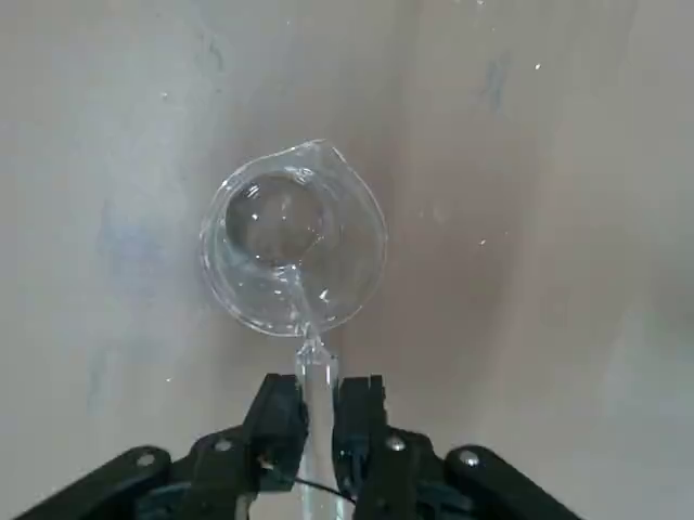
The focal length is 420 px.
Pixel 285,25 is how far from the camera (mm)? 246 mm
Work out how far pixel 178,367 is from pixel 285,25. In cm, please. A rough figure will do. 22 cm
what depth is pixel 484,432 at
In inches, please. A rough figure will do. 13 in
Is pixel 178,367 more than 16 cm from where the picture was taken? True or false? true
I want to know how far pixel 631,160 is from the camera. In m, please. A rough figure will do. 0.32 m
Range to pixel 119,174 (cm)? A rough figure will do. 24 cm
